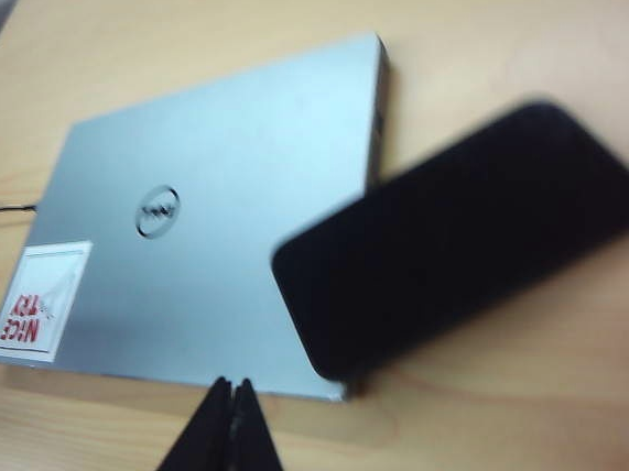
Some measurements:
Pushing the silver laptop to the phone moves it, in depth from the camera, closer
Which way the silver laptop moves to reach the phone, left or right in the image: right.
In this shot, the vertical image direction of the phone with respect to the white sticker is up.
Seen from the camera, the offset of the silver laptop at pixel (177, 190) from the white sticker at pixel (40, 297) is 114 mm to the right, 82 mm up and 33 mm back.
